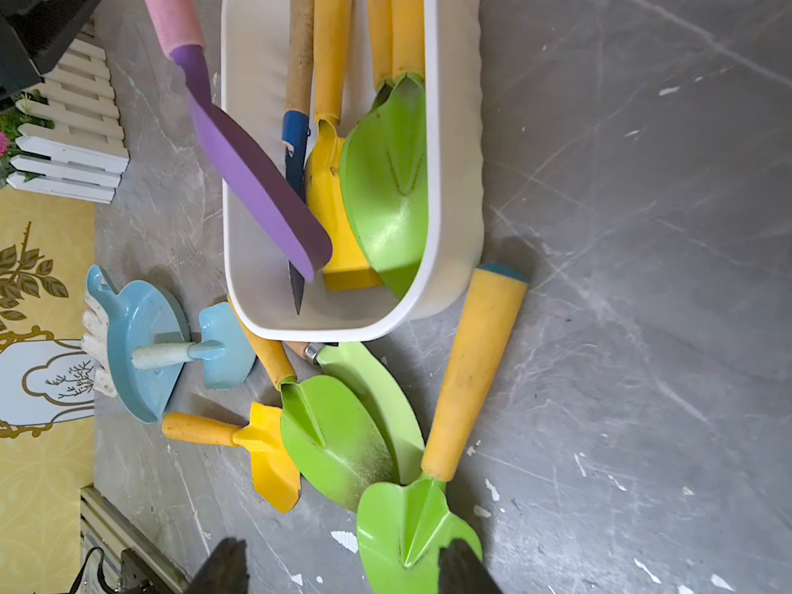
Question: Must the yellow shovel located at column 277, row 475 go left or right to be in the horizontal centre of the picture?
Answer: right

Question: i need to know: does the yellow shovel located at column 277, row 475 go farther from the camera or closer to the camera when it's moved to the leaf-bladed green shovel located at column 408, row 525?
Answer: closer

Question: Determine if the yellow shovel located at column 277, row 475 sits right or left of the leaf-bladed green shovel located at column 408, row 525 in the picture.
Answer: left

